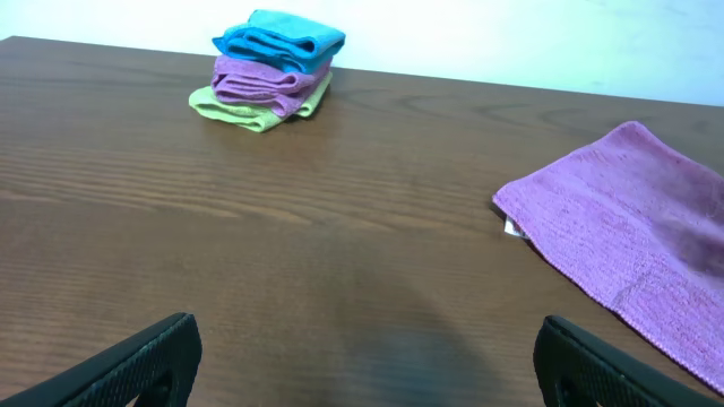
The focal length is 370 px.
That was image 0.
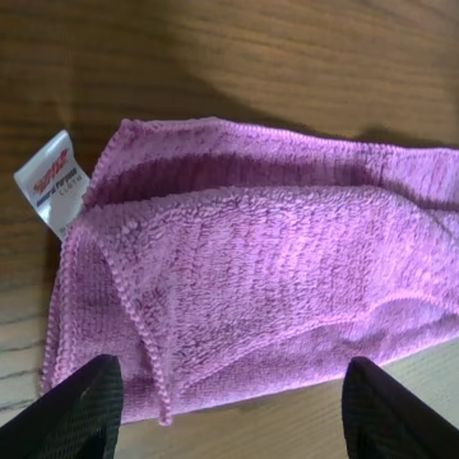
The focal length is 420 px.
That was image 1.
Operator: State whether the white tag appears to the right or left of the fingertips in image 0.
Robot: right
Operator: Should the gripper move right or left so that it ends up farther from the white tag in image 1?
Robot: right
